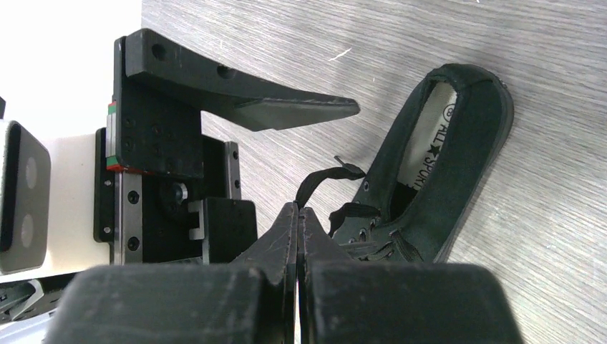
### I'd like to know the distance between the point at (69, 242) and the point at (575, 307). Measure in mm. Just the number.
288

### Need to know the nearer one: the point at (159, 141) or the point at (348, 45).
point at (159, 141)

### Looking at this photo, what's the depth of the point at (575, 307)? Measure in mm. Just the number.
198

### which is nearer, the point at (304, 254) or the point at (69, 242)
point at (304, 254)

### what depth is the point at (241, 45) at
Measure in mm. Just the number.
365

